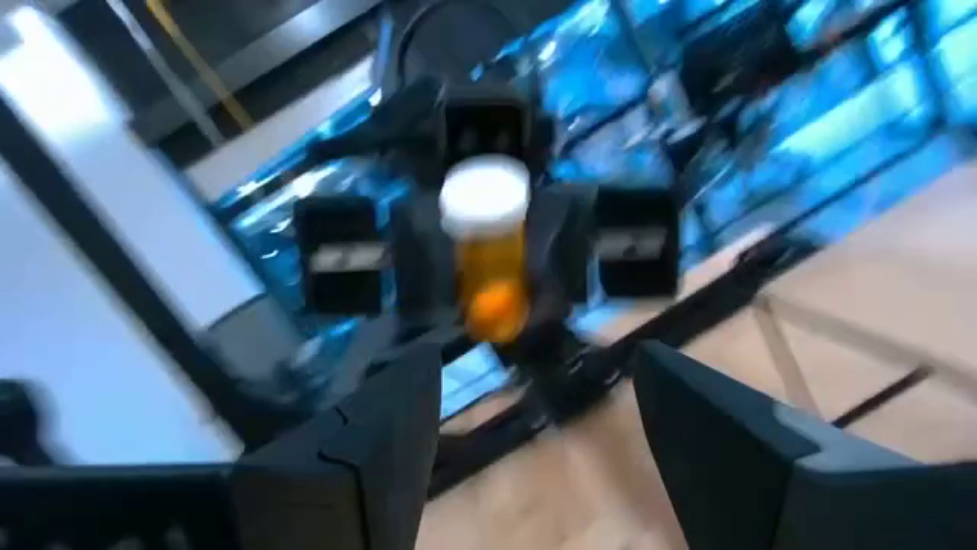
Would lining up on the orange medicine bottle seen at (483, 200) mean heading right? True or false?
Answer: False.
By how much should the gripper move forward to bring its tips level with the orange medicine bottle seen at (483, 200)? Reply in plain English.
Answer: The axial distance from the jaws to the orange medicine bottle seen at (483, 200) is 0.06 m.
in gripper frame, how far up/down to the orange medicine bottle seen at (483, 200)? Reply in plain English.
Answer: The gripper's vertical error to the orange medicine bottle seen at (483, 200), expressed in its own frame, is 0.02 m up.
